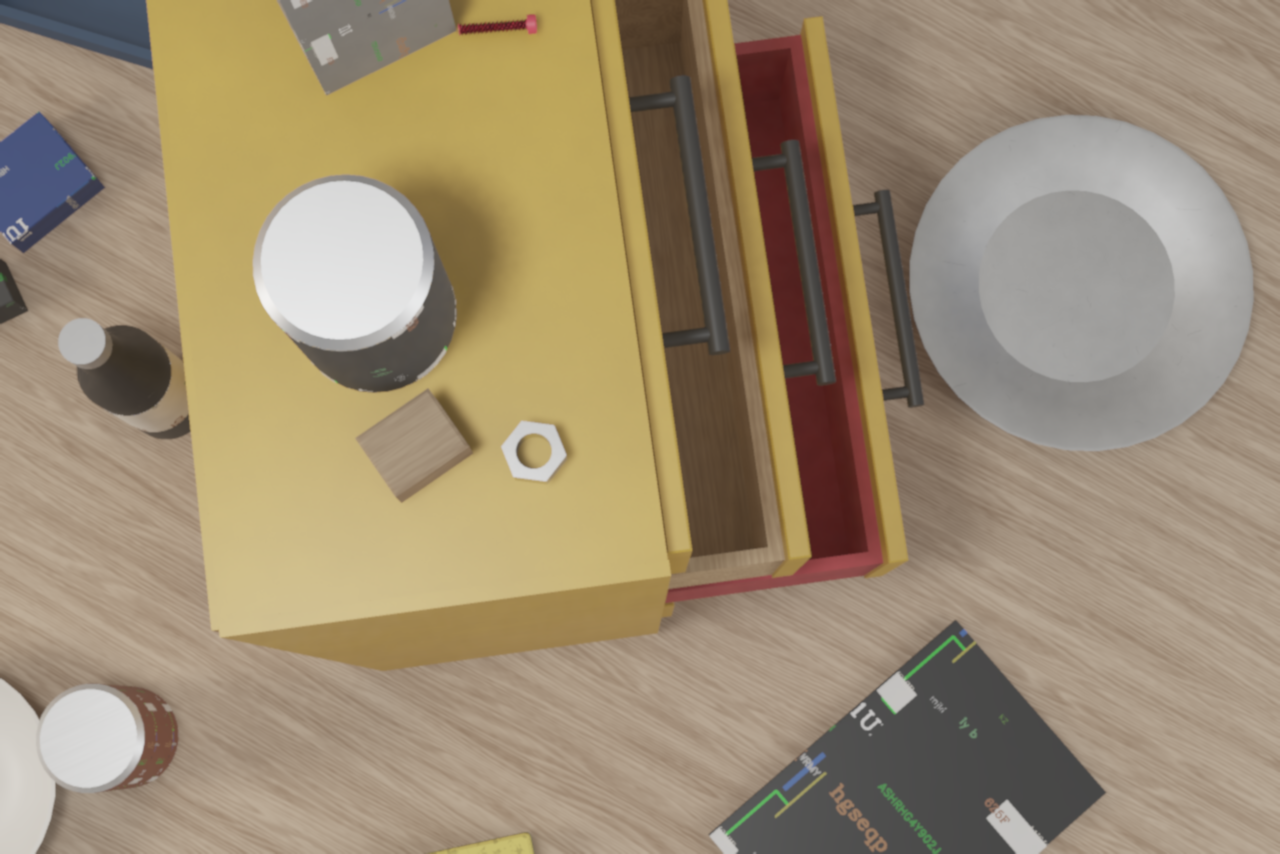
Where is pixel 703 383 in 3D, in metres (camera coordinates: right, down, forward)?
(0.038, -0.026, 1.179)

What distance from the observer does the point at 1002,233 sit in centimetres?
148.8

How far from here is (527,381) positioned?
0.90 metres

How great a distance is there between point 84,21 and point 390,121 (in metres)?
0.70

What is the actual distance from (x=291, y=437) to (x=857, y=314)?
1.411 feet

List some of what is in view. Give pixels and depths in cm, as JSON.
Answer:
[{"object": "nut", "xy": [525, 434], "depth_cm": 87.9}, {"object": "book", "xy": [923, 770], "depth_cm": 142.2}]

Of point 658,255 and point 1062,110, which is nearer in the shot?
point 658,255

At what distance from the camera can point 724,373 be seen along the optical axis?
3.871 feet

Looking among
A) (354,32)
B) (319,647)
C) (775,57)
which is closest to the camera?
(354,32)

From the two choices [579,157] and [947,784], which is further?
[947,784]

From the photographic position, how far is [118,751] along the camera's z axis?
4.343 feet

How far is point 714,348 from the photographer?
97.0 centimetres

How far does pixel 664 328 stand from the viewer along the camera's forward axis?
118.4 centimetres

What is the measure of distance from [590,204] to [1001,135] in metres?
0.66

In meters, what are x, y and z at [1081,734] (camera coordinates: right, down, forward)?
(0.326, 0.227, 1.435)

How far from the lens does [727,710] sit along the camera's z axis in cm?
143.7

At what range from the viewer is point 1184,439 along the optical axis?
57.81 inches

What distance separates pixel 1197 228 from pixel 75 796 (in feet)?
3.08
